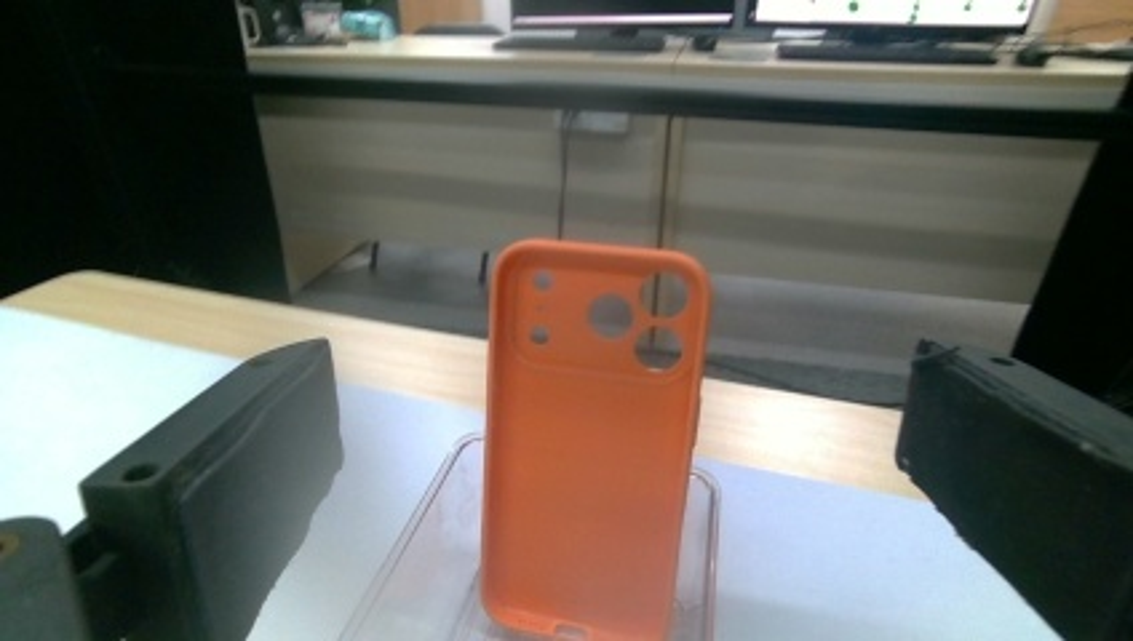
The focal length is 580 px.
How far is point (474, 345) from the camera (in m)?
0.451
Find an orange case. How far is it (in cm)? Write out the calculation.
Location: (591, 404)
Edge pixels: (487, 432), (689, 450)
Size in pixels = sqrt((689 - 487)^2 + (450 - 432)^2) = 203 px
Physical size: about 7.5 cm
Depth = focal length * physical size / size in pixels = 580 * 7.5 / 203 = 21.4 cm
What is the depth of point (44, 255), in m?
1.257
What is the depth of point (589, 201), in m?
1.446
